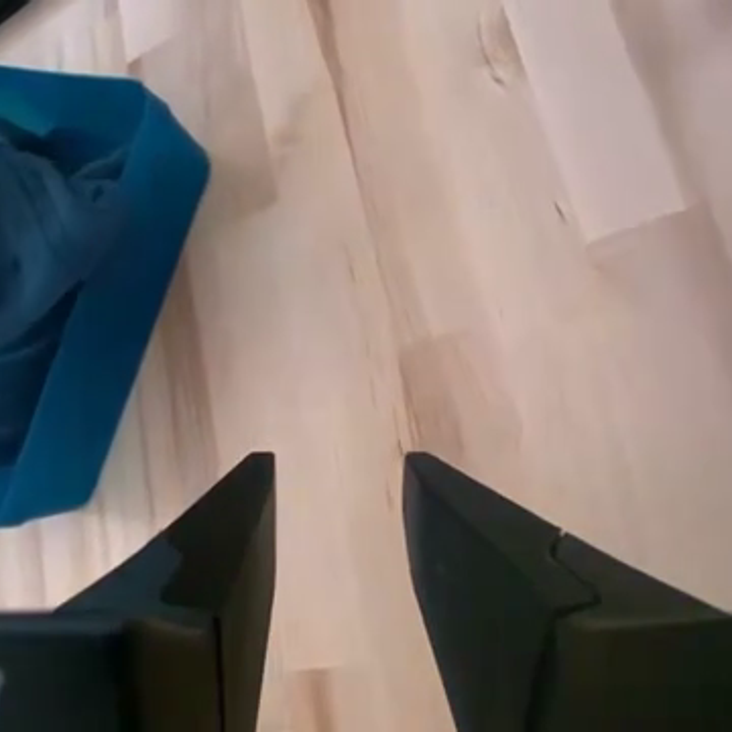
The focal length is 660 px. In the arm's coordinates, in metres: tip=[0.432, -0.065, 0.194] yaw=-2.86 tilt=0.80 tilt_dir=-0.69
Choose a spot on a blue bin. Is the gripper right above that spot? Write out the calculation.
Blue bin: pixel (106, 110)
Where the gripper would land: (548, 533)
Error right in the image ≈ -0.201 m
Error up in the image ≈ 0.240 m
Image right, in the arm's axes = (cos(yaw), sin(yaw)) = (cos(-2.86), sin(-2.86)) = (-0.961, -0.278)
Image up, in the arm's axes = (-sin(yaw), cos(yaw)) = (0.278, -0.961)
Move = error right × image right + error up × image up = -0.201 × (-0.961, -0.278) + 0.240 × (0.278, -0.961) = (0.260, -0.175) m
Goal = tip + move = (0.432, -0.065) + (0.260, -0.175) = (0.692, -0.240) m
Distance to move = √(0.260² + (-0.175)²) = 0.313 m
Lined up (within 0.02 m)? 0.313 ≥ 0.02, so no
